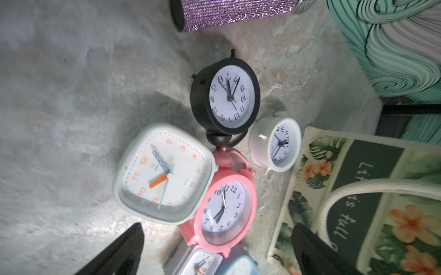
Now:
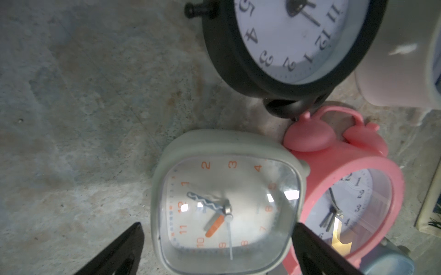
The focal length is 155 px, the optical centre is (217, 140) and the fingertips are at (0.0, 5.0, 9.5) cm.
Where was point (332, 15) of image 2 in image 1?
[241, 109]
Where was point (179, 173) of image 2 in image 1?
[153, 139]
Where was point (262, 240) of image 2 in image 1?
[181, 206]
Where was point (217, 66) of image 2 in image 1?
[191, 102]
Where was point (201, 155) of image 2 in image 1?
[170, 134]
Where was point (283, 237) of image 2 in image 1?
[193, 204]
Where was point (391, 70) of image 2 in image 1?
[259, 144]
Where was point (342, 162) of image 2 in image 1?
[232, 173]
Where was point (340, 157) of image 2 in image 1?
[232, 172]
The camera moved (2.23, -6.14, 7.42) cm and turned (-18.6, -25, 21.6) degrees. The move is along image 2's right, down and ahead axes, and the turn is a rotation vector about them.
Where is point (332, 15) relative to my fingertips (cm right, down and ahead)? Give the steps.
Match in image 1: (241, 109)
Lens distortion: small
Corrected for the turn = (241, 109) rotated by (18.6, 25, -21.6) degrees = (299, 14)
Shift in x = 299 − 332 = -33 px
Pixels from centre = 299 − 217 = 82 px
Depth = (focal length × move right − pixels from centre × move ahead) ÷ shift = (155 × 2.23 − 82 × 7.42) ÷ (-33) = (345.65 − 608.44) ÷ (-33) = -262.79 ÷ (-33) = 8.0 cm
Right of the camera ≈ 5.9 cm
Down from the camera ≈ -6.0 cm
Offset = (right, down, depth) − fingertips = (5.9, -6.0, 8.0) − (0.0, 5.0, 9.5) = (5.9, -11.0, -1.5) cm
Between the fingers? no
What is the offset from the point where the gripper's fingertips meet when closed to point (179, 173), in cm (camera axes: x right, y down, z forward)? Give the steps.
Match in image 1: (153, 139)
Lens distortion: small
Corrected for the turn = (153, 139) rotated by (18.6, 25, -21.6) degrees = (217, 100)
Shift in y = 100 − 173 = -73 px
Pixels from centre = 100 − 140 = -40 px
Depth = (focal length × move down − pixels from centre × move ahead) ÷ shift = (155 × (-6.14) − (-40) × 7.42) ÷ (-73) = (-951.7 − (-296.8)) ÷ (-73) = -654.9 ÷ (-73) = 9.0 cm
Right of the camera = (x − centre x) × depth ÷ focal length = (179 − 217) × 9.0 ÷ 155 = -2.2 cm
Down from the camera = (y − centre y) × depth ÷ focal length = (173 − 140) × 9.0 ÷ 155 = 1.9 cm
Offset = (right, down, depth) − fingertips = (-2.2, 1.9, 9.0) − (0.0, 5.0, 9.5) = (-2.2, -3.1, -0.5) cm
Between the fingers? no
